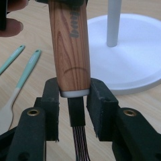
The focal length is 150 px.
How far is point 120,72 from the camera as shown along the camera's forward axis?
234 millimetres

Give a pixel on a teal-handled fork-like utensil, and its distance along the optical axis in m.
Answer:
(23, 75), 0.263 m

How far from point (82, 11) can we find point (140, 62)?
0.594 ft

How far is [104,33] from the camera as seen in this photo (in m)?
0.30

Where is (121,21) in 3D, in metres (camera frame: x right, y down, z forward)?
(0.083, -0.123, 0.318)

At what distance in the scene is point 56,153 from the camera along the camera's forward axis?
0.18 m

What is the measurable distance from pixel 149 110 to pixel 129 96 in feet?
0.10

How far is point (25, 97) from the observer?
0.785 ft

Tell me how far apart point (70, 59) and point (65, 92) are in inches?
0.76

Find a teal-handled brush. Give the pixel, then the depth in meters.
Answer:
(2, 69), 0.285 meters

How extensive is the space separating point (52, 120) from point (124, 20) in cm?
30.6

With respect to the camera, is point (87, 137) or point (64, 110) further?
point (64, 110)

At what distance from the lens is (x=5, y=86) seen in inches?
10.27

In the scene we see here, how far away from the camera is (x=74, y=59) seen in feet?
0.27

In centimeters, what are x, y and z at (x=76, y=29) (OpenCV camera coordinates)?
(-0.2, -2.9, 8.4)

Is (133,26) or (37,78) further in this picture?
(133,26)

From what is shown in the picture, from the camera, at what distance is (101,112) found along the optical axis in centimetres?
7.5

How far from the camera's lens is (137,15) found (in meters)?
0.32

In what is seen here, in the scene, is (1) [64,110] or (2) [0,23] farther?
(1) [64,110]
